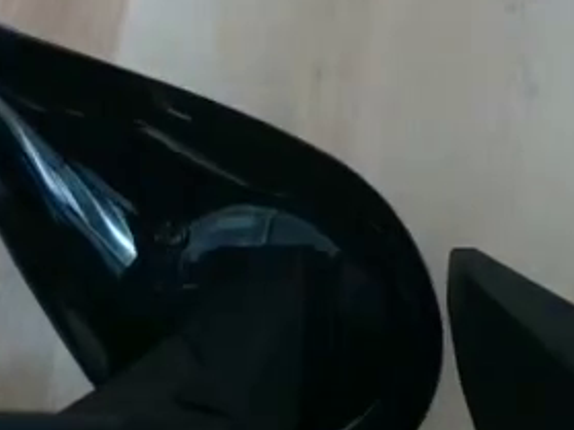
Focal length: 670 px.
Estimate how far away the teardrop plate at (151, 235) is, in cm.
9.8
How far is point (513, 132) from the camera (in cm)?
12.3
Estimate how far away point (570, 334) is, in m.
0.07
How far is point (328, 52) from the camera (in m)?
0.12
